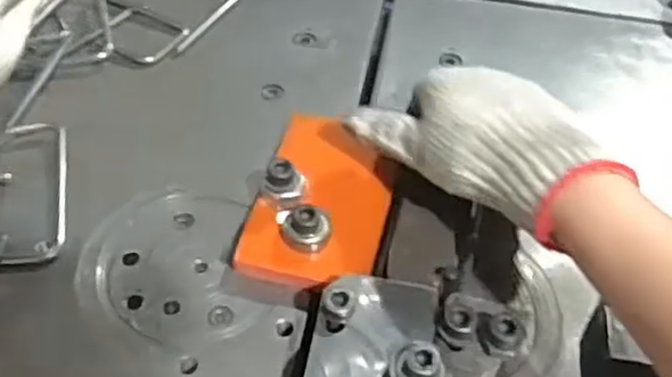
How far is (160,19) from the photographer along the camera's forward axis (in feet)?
1.87

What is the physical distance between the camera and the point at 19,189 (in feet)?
1.49

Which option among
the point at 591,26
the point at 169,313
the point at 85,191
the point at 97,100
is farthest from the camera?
the point at 591,26

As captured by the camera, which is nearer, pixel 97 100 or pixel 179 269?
pixel 179 269

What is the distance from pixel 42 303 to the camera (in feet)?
1.35

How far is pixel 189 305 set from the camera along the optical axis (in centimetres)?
41.5

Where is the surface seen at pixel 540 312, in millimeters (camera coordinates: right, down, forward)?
(113, 69, 419)

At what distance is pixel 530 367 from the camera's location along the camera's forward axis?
395mm

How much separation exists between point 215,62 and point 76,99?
100 mm

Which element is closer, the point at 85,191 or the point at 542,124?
the point at 542,124

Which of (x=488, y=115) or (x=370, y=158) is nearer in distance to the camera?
(x=488, y=115)

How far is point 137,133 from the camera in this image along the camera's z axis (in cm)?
49.3

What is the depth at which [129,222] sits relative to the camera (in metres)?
0.45

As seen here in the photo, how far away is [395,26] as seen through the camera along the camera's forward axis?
23.21 inches

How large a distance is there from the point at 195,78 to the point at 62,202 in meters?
0.14

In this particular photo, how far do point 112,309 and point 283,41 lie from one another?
0.812 feet

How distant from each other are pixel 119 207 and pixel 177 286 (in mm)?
66

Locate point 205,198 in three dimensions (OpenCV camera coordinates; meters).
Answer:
(-0.079, 0.006, 0.462)

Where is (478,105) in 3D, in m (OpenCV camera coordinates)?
(0.074, -0.043, 0.390)

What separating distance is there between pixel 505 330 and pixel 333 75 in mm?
249

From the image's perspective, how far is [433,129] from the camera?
1.312 feet

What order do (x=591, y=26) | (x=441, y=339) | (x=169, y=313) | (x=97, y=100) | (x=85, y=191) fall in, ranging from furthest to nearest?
(x=591, y=26) → (x=97, y=100) → (x=85, y=191) → (x=169, y=313) → (x=441, y=339)

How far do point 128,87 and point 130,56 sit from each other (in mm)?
33
